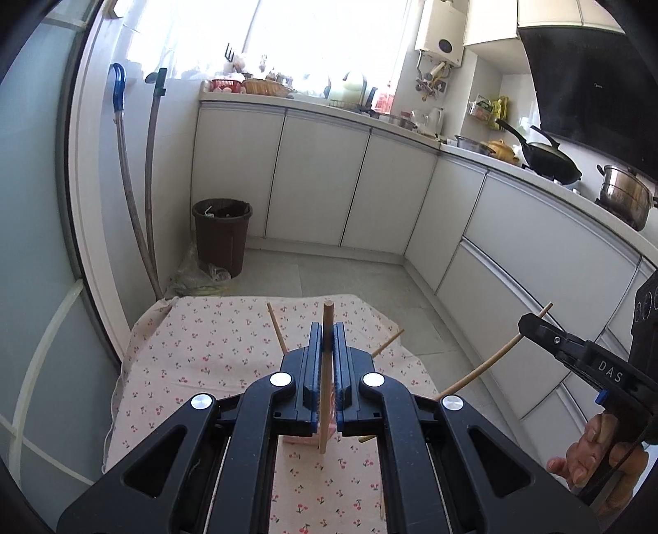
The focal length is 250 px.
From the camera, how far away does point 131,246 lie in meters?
0.56

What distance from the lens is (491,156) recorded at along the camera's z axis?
40.80 inches

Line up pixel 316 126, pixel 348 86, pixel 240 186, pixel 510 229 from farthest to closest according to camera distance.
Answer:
pixel 348 86, pixel 240 186, pixel 316 126, pixel 510 229

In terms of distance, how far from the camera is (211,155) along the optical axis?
98.6 cm

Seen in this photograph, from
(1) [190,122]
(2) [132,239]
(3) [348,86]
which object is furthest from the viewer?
(3) [348,86]

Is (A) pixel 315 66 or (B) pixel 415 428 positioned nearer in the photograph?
(B) pixel 415 428

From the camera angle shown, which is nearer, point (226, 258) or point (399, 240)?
point (226, 258)

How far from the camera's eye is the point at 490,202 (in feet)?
2.75

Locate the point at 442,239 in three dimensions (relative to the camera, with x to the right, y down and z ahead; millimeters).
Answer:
(551, -137, 1139)

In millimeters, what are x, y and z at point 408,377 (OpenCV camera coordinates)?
(170, 235, 487)

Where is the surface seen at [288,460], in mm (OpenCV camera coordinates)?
(-61, 288, 294)

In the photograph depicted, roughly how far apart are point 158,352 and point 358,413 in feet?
1.59

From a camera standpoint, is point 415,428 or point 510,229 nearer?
point 415,428

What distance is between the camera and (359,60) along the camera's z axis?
1323 mm

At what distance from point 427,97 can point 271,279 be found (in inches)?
64.72

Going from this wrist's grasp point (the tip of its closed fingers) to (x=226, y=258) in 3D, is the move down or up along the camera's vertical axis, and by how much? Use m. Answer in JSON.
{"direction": "up", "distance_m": 0.073}

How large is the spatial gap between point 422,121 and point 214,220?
4.599ft

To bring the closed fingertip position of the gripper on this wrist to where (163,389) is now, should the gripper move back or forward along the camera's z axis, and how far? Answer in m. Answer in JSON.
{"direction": "forward", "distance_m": 0.198}

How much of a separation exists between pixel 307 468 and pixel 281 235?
43.97 inches

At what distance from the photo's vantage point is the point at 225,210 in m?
1.07

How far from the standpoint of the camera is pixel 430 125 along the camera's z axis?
1.43 m

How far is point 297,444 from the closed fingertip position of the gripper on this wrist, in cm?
30.9

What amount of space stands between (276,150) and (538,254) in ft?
3.68

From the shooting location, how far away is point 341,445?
33.4cm

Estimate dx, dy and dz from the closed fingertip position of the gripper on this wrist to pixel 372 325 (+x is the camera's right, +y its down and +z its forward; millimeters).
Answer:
(105, 105, 468)

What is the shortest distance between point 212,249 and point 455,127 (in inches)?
64.27

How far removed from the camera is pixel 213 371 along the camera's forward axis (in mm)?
396
